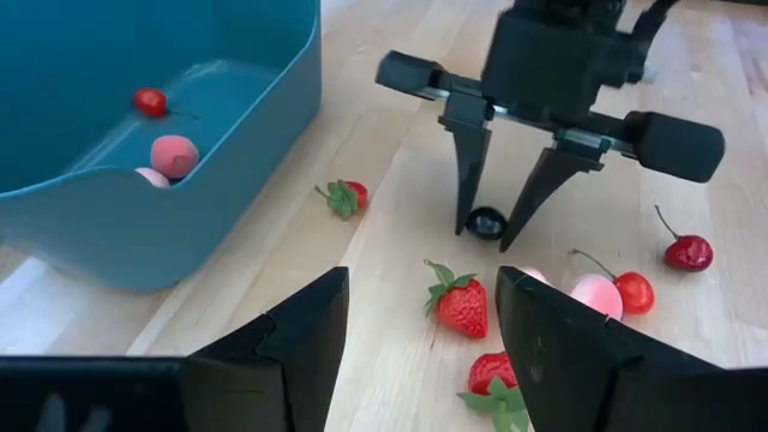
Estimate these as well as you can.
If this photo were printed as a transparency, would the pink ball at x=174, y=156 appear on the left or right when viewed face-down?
Right
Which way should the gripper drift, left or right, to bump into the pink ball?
Left
